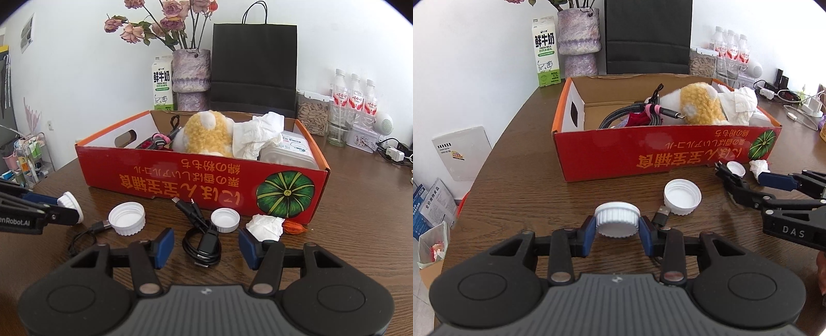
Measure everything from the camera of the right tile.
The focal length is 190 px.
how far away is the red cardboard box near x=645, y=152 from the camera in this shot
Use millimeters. 213
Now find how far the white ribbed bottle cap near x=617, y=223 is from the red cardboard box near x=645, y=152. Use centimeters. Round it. 10
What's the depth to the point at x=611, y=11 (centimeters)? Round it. 40
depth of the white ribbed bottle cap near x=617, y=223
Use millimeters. 141
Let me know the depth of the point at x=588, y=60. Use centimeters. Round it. 51
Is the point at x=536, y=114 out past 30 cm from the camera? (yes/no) Yes.
